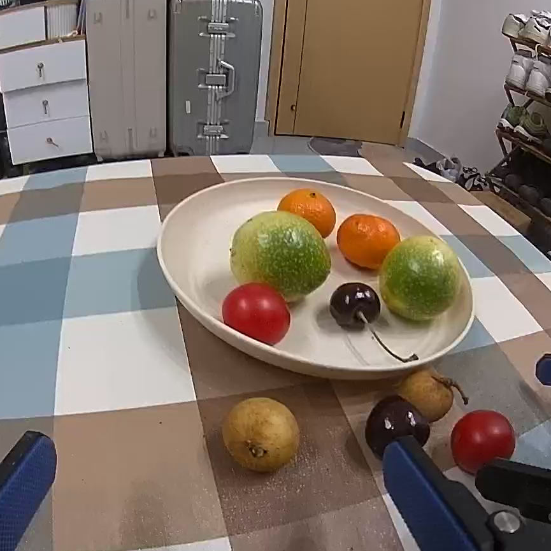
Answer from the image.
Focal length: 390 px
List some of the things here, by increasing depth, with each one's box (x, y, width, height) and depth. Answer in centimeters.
1. red cherry tomato: [222, 283, 68, 62], 17.4 cm
2. small orange: [336, 214, 64, 56], 22.8 cm
3. small orange: [278, 188, 58, 50], 24.5 cm
4. white round plate: [157, 177, 317, 202], 24.9 cm
5. white drawer cabinet: [3, 80, 86, 48], 119.3 cm
6. white drawer cabinet: [8, 115, 85, 49], 132.7 cm

